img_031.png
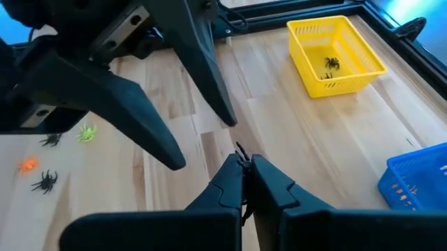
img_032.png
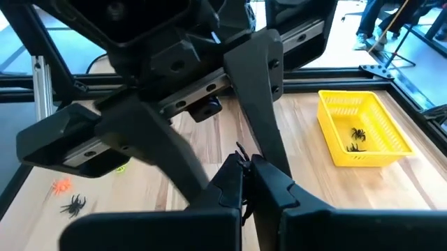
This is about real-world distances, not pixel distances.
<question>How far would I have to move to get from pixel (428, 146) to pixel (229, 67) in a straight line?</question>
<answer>approximately 50.0 cm</answer>
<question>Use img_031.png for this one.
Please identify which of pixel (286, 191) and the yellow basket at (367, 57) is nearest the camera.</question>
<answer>pixel (286, 191)</answer>
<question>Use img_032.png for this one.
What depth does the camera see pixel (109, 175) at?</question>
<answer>approximately 36.9 cm</answer>
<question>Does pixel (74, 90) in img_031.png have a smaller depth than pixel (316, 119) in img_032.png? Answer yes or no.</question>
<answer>yes</answer>
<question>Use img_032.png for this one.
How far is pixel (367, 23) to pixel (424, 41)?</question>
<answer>approximately 88.6 cm</answer>
